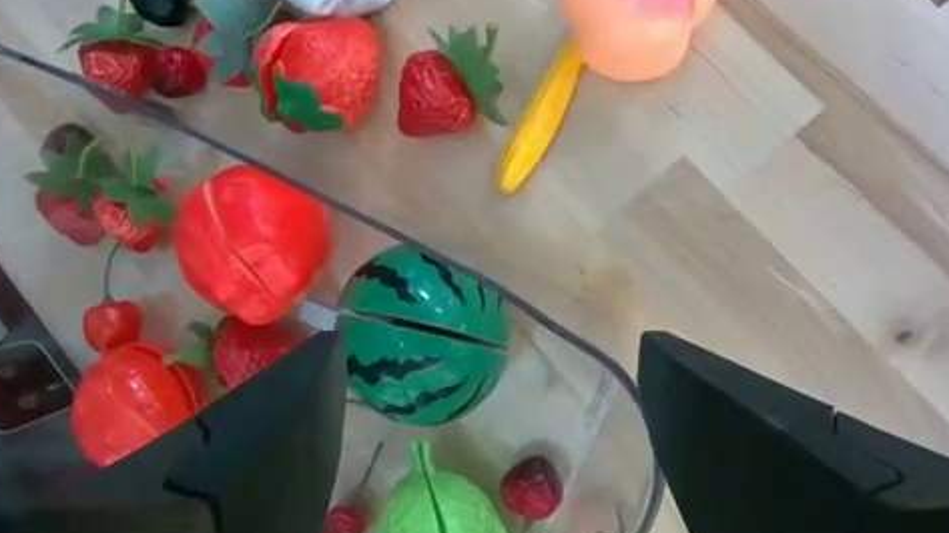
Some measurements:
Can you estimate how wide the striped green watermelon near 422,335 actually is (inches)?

~2.3 inches

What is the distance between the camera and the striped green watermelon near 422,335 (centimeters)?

~20.3 centimeters

